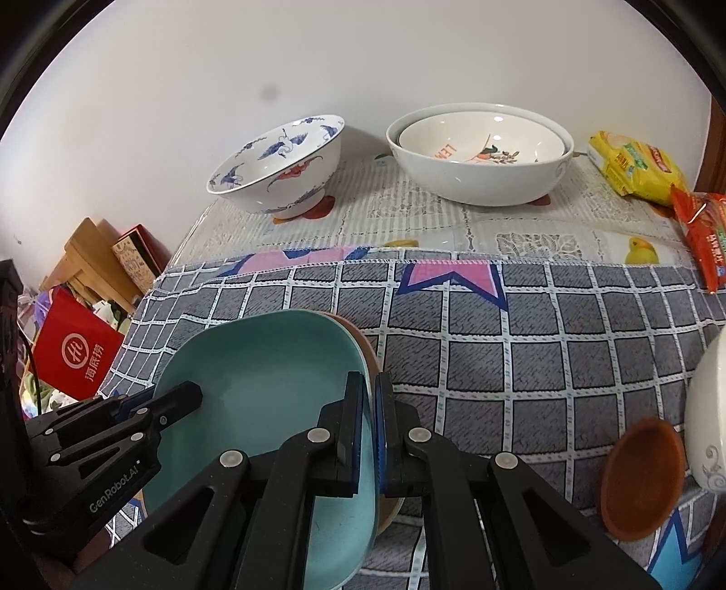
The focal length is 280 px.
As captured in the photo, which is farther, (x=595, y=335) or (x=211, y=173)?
(x=211, y=173)

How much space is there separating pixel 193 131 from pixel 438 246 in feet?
1.48

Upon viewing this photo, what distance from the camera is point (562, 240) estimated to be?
0.630 feet

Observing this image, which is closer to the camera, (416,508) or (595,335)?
(416,508)

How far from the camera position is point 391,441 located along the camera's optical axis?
0.08 m

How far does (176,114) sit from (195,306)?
0.37 meters

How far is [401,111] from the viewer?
307 millimetres

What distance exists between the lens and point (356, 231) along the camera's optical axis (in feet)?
0.87

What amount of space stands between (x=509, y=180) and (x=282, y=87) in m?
0.33

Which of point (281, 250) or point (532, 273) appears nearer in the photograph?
point (532, 273)

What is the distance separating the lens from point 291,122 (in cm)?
33.2

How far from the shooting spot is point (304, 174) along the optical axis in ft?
0.81

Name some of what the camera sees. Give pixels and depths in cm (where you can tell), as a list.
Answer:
- pink plate [360, 342]: 13.3 cm
- brown saucer [641, 476]
- white bowl [708, 408]

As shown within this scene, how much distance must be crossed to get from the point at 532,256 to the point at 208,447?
0.27 meters

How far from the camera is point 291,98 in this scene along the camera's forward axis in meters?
0.30

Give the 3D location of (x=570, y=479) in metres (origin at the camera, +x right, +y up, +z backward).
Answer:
(0.116, -0.098, -0.106)

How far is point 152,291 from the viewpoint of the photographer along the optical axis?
12.04 inches

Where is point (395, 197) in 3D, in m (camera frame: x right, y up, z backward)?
(0.029, 0.122, -0.286)
